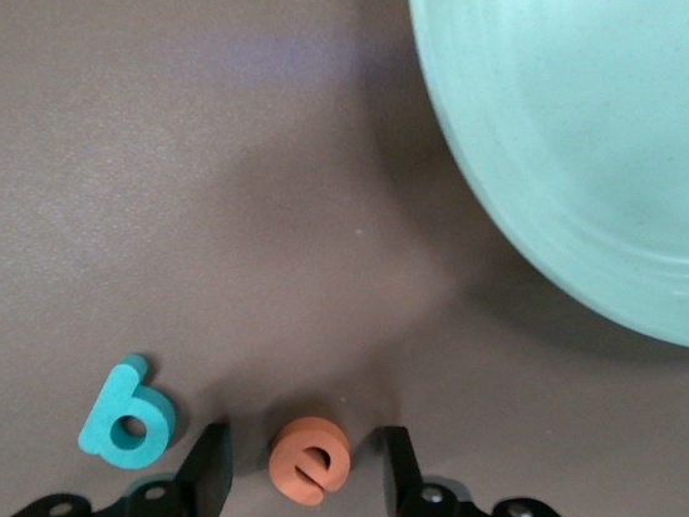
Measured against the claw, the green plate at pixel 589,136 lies right.
